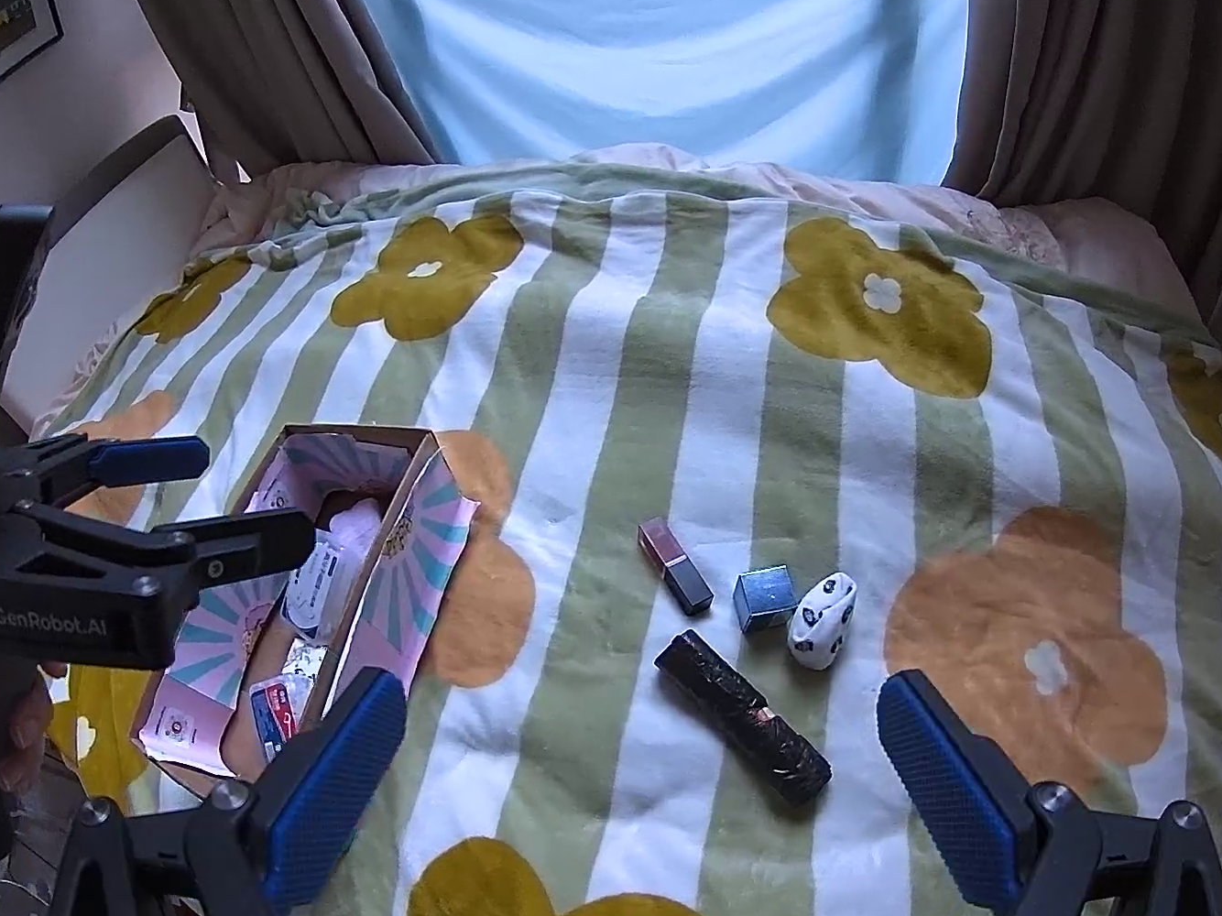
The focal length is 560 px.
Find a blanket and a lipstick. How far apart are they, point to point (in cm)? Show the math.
Blanket: at (568, 885), depth ≈ 30.3 cm
Lipstick: at (684, 583), depth ≈ 42.1 cm
Offset in the image plane ≈ 20.3 cm
Depth offset = 42.1 - 30.3 = 11.8 cm
Distance = sqrt(offset in the image plane^2 + depth offset^2) = sqrt(20.3^2 + 11.8^2) = 23.5 cm
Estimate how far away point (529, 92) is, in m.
0.856
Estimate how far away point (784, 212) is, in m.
0.604
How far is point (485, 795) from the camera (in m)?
0.355
